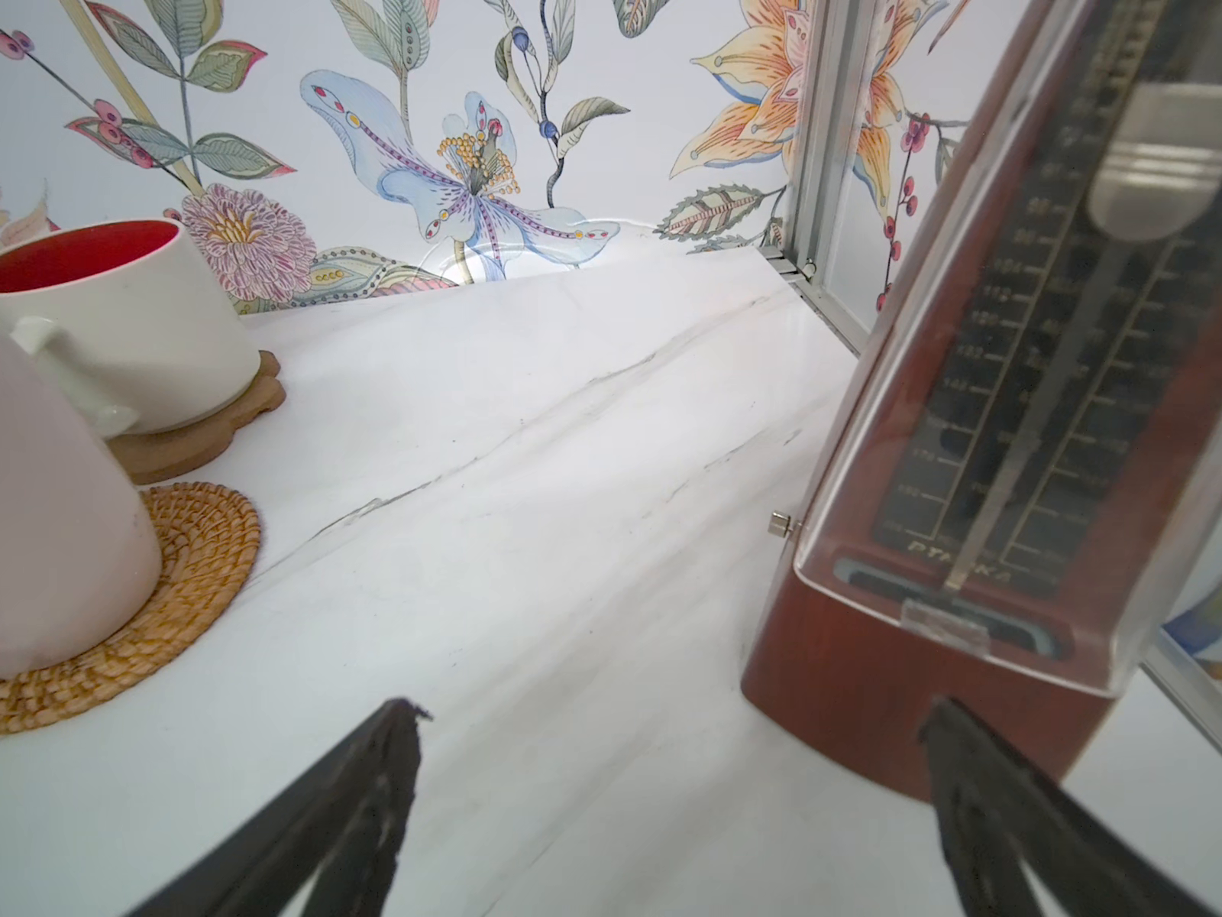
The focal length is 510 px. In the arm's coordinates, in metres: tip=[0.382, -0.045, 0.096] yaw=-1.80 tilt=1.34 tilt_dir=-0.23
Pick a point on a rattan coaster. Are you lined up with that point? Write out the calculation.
Rattan coaster: pixel (150, 620)
Where the gripper would land if lowered straight down: (674, 867)
Error right in the image ≈ -0.204 m
Error up in the image ≈ 0.070 m
Image right, in the arm's axes = (cos(yaw), sin(yaw)) = (cos(-1.80), sin(-1.80)) = (-0.227, -0.974)
Image up, in the arm's axes = (-sin(yaw), cos(yaw)) = (0.974, -0.227)
Move = error right × image right + error up × image up = -0.204 × (-0.227, -0.974) + 0.070 × (0.974, -0.227) = (0.114, 0.183) m
Goal = tip + move = (0.382, -0.045) + (0.114, 0.183) = (0.496, 0.138) m
Length of the move = √(0.114² + 0.183²) = 0.216 m
Lined up (within 0.02 m)? 0.216 ≥ 0.02, so no
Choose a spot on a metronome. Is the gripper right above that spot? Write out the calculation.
Metronome: pixel (1063, 398)
Where the gripper would land if lowered straight down: (674, 867)
Error right in the image ≈ 0.079 m
Error up in the image ≈ 0.044 m
Image right, in the arm's axes = (cos(yaw), sin(yaw)) = (cos(-1.80), sin(-1.80)) = (-0.227, -0.974)
Image up, in the arm's axes = (-sin(yaw), cos(yaw)) = (0.974, -0.227)
Move = error right × image right + error up × image up = 0.079 × (-0.227, -0.974) + 0.044 × (0.974, -0.227) = (0.025, -0.087) m
Goal = tip + move = (0.382, -0.045) + (0.025, -0.087) = (0.407, -0.132) m
Length of the move = √(0.025² + (-0.087)²) = 0.091 m
Lined up (within 0.02 m)? 0.091 ≥ 0.02, so no
